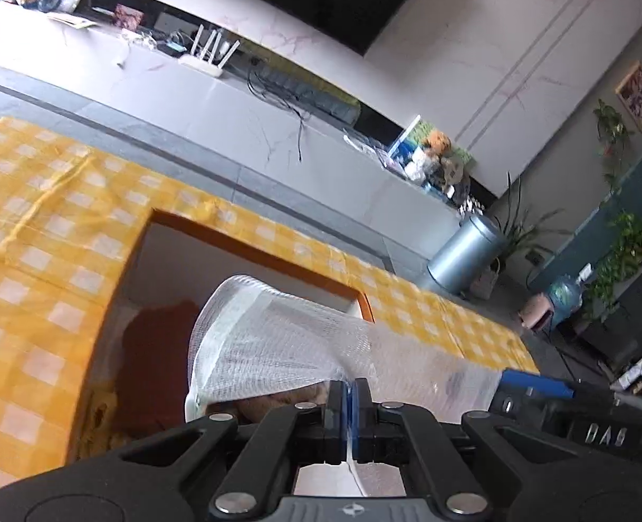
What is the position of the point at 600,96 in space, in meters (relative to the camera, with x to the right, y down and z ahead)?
(1.654, -1.049, 1.800)

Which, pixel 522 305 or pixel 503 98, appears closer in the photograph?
pixel 503 98

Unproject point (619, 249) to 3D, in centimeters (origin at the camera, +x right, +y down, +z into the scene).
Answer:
(225.2, -14.1, 238.3)

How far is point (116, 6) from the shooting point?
1.430 metres

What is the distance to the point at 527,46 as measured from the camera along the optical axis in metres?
1.657

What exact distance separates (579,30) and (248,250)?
91.11 inches

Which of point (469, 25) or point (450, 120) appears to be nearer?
point (469, 25)

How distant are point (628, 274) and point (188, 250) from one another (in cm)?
315.0

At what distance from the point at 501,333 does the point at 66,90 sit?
1930 mm

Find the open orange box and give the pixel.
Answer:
(245, 243)

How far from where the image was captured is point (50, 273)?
1.055 ft

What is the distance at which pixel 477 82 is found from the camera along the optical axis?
70.51 inches

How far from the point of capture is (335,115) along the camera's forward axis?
6.280ft

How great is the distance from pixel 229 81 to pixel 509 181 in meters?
1.656

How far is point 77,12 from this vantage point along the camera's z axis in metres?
1.356

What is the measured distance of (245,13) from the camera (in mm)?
1546

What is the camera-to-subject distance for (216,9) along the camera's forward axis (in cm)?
151.8

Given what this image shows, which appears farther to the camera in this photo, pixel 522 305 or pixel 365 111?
pixel 522 305
